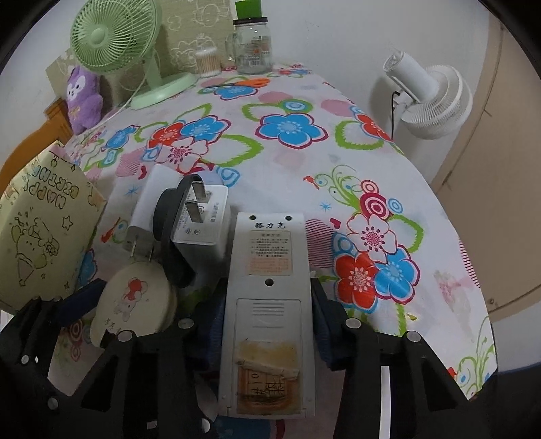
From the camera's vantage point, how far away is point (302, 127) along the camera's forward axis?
219 millimetres

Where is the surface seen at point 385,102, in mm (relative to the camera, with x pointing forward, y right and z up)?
(565, 429, 474)

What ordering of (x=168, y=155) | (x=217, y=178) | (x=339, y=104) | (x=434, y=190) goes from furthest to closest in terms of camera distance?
(x=434, y=190) > (x=339, y=104) > (x=168, y=155) > (x=217, y=178)

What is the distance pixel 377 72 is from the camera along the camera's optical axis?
0.464 meters

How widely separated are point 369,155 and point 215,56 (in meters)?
0.434

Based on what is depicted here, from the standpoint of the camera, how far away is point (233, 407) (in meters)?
0.065

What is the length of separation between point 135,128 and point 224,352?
0.365m

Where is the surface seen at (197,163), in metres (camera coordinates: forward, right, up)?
(0.194, -0.072, 0.069)

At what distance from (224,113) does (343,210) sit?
215 millimetres

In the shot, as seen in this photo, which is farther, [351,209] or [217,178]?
[217,178]

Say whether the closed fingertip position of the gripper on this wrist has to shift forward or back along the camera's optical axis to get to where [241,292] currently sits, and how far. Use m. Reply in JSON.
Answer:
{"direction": "back", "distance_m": 0.028}

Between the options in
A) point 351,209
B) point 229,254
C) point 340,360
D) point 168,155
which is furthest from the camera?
point 168,155

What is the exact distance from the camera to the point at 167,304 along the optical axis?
10.3 cm

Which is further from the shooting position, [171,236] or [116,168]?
[116,168]

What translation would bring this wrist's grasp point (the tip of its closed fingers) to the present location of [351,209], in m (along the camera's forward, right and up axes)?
(0.024, 0.064, 0.053)

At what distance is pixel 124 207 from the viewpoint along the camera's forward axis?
0.174m

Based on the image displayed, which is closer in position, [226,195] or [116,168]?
[226,195]

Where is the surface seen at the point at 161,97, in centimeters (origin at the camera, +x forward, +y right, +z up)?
(32.5, -22.2, 27.9)

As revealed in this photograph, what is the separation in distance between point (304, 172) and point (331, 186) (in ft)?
0.092

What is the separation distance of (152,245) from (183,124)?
0.209 meters

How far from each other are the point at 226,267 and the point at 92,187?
17.1cm

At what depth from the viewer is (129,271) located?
0.123 meters

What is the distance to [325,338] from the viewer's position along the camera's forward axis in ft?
0.248

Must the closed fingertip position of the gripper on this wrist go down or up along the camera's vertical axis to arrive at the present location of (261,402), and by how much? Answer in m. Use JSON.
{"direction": "down", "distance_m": 0.037}

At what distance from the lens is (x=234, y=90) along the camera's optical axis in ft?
0.992

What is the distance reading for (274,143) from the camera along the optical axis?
20.3 centimetres

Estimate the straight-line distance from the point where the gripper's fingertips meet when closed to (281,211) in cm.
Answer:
5.9
